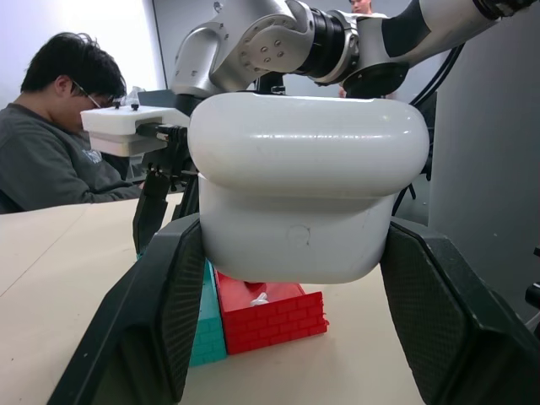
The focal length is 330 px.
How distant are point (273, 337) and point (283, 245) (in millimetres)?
175

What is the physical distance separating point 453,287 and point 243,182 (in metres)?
0.046

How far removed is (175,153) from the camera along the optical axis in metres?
0.242

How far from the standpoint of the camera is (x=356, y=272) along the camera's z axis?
0.086 metres

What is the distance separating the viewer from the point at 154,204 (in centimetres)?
27.5

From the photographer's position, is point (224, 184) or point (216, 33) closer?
point (224, 184)

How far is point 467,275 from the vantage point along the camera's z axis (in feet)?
0.208

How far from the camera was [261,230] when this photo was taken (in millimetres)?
83

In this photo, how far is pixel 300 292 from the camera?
0.940ft

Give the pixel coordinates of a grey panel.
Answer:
(489,144)

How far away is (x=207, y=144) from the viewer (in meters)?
0.072

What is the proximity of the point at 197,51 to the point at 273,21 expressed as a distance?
0.067 metres

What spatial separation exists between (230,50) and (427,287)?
254mm

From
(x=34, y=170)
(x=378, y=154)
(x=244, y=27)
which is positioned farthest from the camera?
(x=34, y=170)

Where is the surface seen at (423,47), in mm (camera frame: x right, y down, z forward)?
(139, -143, 300)

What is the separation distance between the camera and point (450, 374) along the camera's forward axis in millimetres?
61

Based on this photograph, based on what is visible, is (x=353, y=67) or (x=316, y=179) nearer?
(x=316, y=179)

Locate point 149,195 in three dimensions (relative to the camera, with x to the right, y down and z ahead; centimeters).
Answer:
(-9.7, -0.7, 26.9)
